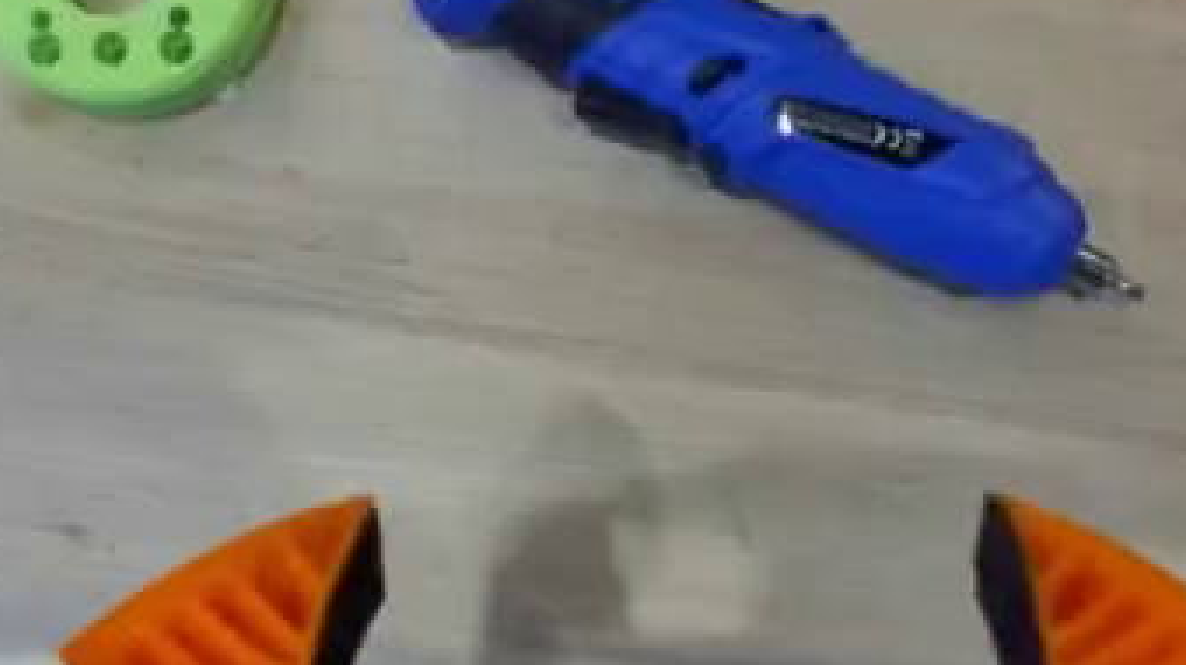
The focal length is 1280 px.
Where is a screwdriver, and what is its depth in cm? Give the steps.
Position in the image: (722, 78)
Endpoints: (756, 193), (830, 26)
Size in pixels = √((830 − 756)² + (193 − 26)²) = 183 px
Actual size ≈ 5.2 cm
Distance from the camera = focal length × actual size ÷ size in pixels = 1280 × 5.2 ÷ 183 = 36.4 cm
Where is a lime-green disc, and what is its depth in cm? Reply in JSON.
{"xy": [138, 61], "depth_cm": 37.2}
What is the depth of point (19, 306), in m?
0.390
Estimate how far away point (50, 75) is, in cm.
37.2
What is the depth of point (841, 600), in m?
0.396
